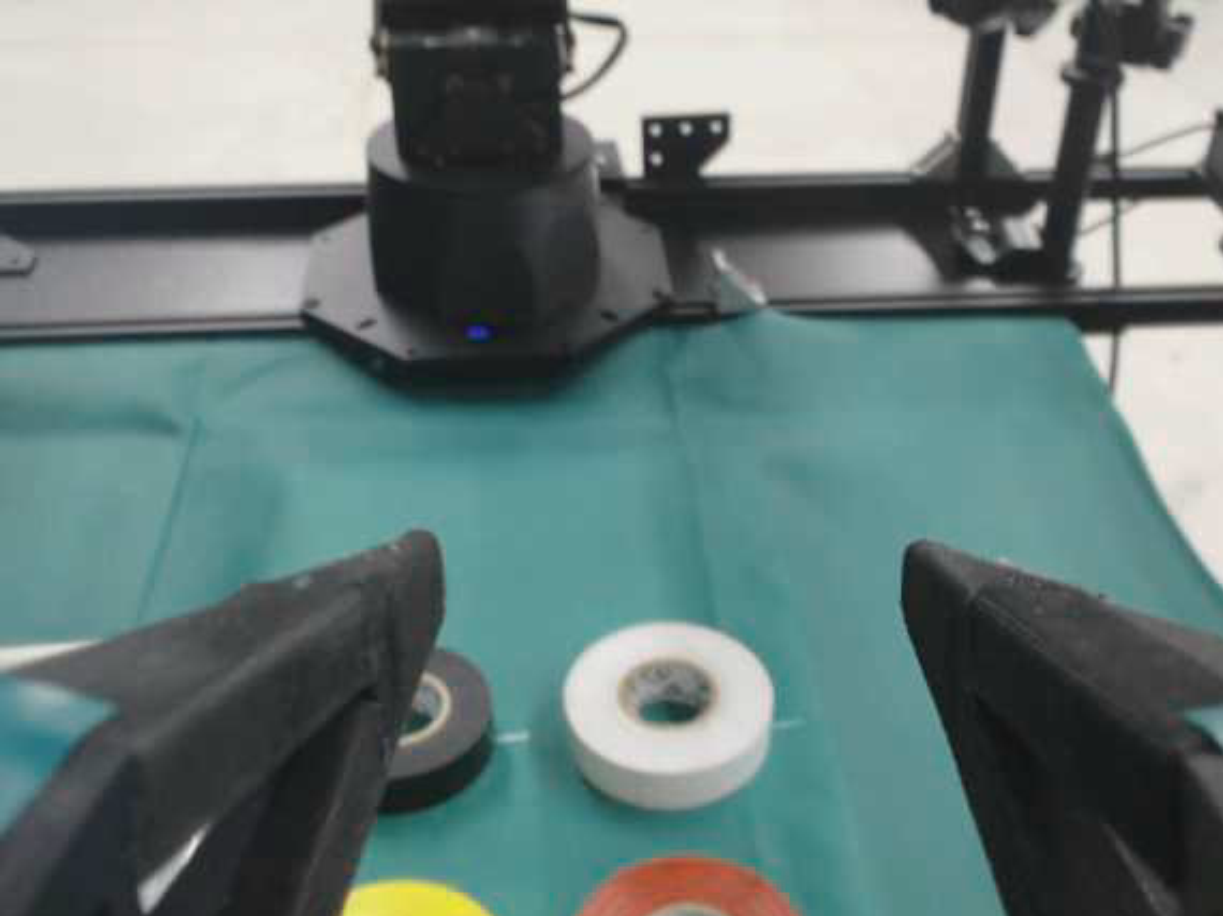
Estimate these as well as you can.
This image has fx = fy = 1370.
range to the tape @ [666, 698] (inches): 21
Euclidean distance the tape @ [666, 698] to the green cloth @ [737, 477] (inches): 6
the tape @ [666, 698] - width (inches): 3
